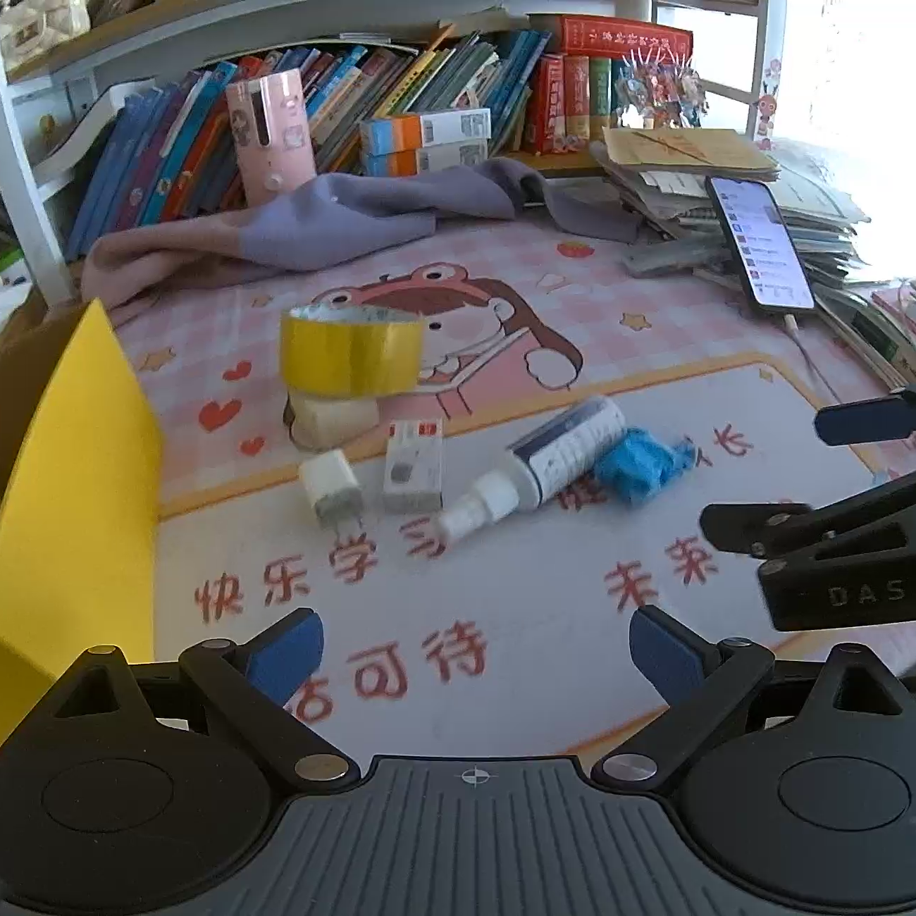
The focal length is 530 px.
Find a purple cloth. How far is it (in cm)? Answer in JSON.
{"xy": [364, 219], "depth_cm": 45.4}
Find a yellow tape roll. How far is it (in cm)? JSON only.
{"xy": [351, 351], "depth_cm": 27.9}
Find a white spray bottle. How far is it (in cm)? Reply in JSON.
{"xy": [540, 461], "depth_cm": 25.4}
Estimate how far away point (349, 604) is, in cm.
24.1
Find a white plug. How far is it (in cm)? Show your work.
Location: (330, 490)
Edge pixels: (318, 455), (344, 517)
Span in pixels = √((344 − 318)² + (517 − 455)²) = 67 px
True span ≈ 3.5 cm
Depth = focal length × true span ÷ span in pixels = 530 × 3.5 ÷ 67 = 27.7 cm
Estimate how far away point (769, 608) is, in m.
0.129
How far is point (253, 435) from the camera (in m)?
0.318
